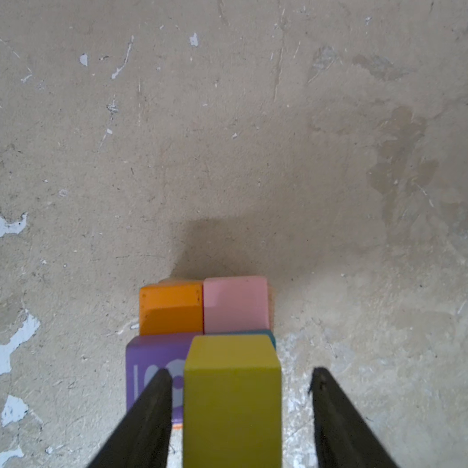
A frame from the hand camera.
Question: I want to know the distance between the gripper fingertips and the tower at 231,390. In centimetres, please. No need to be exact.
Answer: About 1 cm.

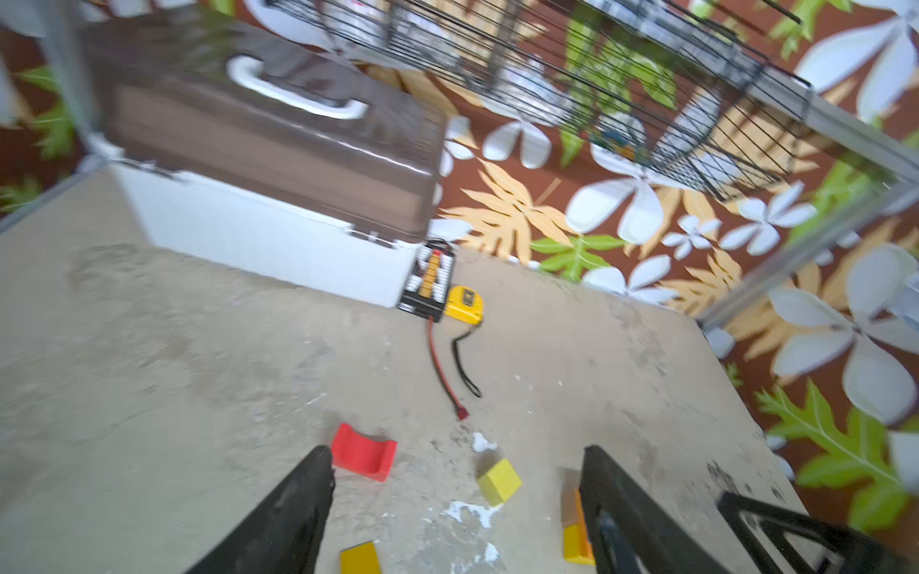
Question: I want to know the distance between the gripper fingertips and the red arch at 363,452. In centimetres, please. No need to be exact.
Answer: About 27 cm.

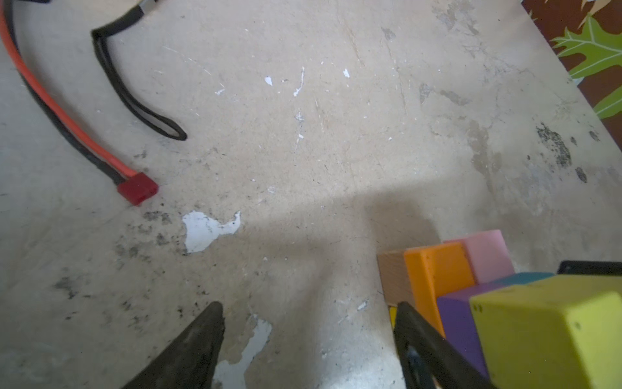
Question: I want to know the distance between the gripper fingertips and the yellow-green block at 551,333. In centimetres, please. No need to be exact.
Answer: About 8 cm.

